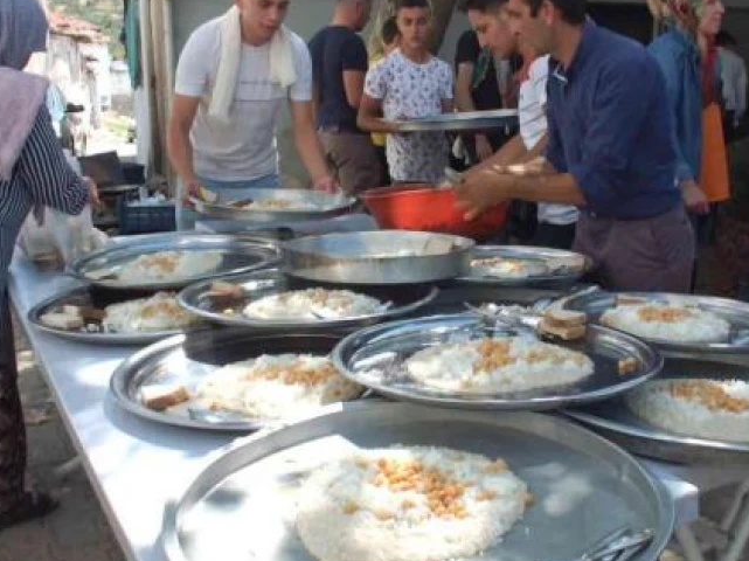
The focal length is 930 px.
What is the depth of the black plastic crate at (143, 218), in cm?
387.5
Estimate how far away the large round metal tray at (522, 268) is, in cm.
274.4
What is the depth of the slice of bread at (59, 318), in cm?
234.2
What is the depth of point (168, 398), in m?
1.811
